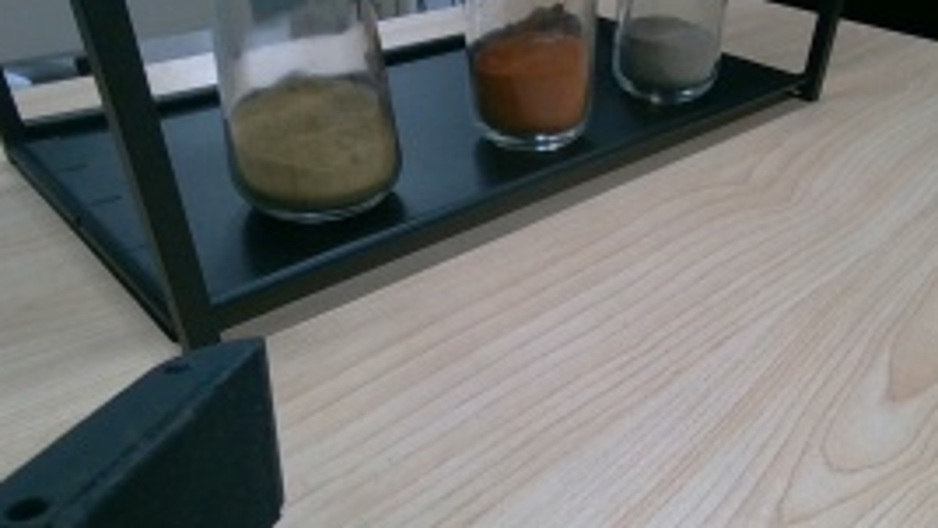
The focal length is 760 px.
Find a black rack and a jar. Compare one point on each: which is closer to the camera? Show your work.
Black rack: at (180, 222), depth ≈ 23.4 cm
Jar: at (299, 61), depth ≈ 28.3 cm
Depths: 23.4 < 28.3
Closer to the camera: black rack
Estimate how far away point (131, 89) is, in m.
0.208
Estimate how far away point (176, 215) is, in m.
0.233
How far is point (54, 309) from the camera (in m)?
0.282
